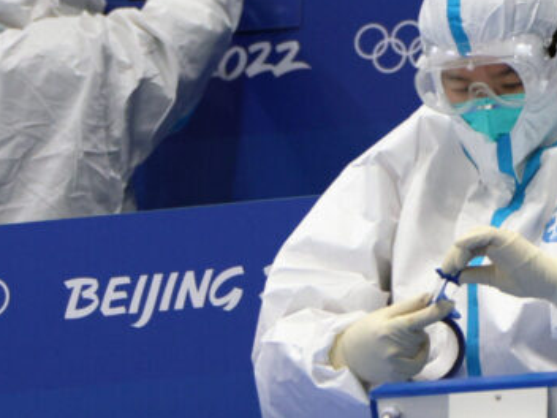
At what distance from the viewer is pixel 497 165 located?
840cm

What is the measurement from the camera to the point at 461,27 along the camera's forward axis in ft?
27.1

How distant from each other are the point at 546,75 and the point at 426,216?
0.29 meters

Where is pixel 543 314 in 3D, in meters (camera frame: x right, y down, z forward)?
(0.39, 0.15, 8.00)

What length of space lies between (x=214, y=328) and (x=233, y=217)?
210 millimetres

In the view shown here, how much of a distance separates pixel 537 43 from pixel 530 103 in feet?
0.31

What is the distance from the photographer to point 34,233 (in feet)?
32.3

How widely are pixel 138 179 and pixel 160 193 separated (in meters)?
0.06

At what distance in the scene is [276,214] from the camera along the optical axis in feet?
31.9

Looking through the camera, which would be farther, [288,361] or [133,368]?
[133,368]

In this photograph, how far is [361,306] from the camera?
8119mm

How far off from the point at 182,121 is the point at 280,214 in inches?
52.0

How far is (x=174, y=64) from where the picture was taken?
10.7 metres

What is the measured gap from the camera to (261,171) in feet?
37.2

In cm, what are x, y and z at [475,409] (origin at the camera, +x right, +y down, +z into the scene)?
(26, 27, 723)

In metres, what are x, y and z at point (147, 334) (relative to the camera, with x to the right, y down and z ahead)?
(-0.23, 0.22, 9.75)

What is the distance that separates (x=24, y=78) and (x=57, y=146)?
15 centimetres

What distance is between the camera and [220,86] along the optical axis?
1143 cm

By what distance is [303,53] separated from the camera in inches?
448
